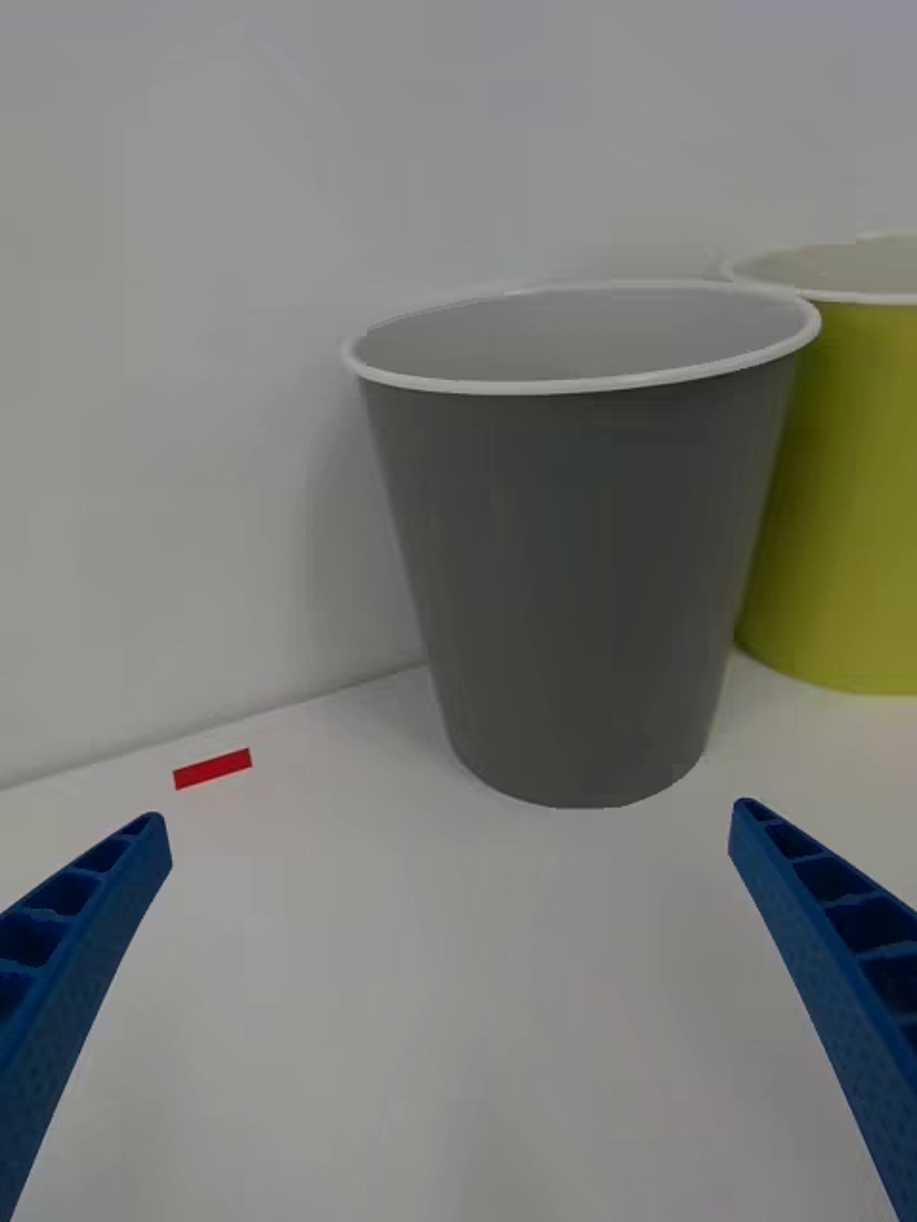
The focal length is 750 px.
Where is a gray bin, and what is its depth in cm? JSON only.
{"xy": [575, 571], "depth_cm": 31.0}
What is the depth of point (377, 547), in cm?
46.8
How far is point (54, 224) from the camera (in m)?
0.338
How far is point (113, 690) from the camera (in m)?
0.447
